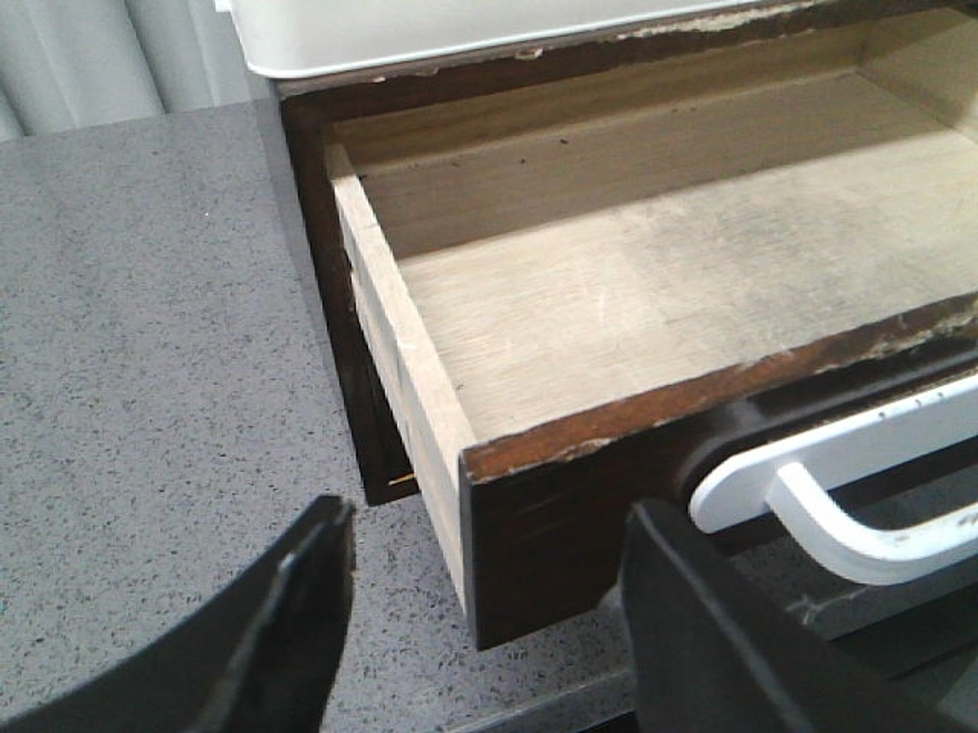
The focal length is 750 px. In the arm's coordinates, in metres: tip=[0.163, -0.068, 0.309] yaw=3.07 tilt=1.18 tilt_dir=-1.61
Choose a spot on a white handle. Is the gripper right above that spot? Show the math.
White handle: at (824, 519)
Going straight down, the gripper lands: below the picture
Gap right in the picture ≈ 0.075 m
Gap up in the picture ≈ 0.036 m
Picture right, in the arm's axes = (cos(yaw), sin(yaw)) = (cos(3.07), sin(3.07)) = (-0.997, 0.072)
Picture up, in the arm's axes = (-sin(yaw), cos(yaw)) = (-0.072, -0.997)
Move = gap right × picture right + gap up × picture up = 0.075 × (-0.997, 0.072) + 0.036 × (-0.072, -0.997) = (-0.077, -0.030) m
Goal = tip + move = (0.163, -0.068) + (-0.077, -0.030) = (0.086, -0.098) m
Length of the move = √((-0.077)² + (-0.030)²) = 0.083 m
Lined up (within 0.02 m)? 0.083 ≥ 0.02, so no
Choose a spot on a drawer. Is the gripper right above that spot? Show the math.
Drawer: at (642, 289)
Going straight down, the gripper lands: below the picture
Gap right in the picture ≈ 0.058 m
Gap up in the picture ≈ 0.175 m
Picture right, in the arm's axes = (cos(yaw), sin(yaw)) = (cos(3.07), sin(3.07)) = (-0.997, 0.072)
Picture up, in the arm's axes = (-sin(yaw), cos(yaw)) = (-0.072, -0.997)
Move = gap right × picture right + gap up × picture up = 0.058 × (-0.997, 0.072) + 0.175 × (-0.072, -0.997) = (-0.070, -0.170) m
Goal = tip + move = (0.163, -0.068) + (-0.070, -0.170) = (0.093, -0.238) m
Length of the move = √((-0.070)² + (-0.170)²) = 0.184 m
Lined up (within 0.02 m)? 0.184 ≥ 0.02, so no
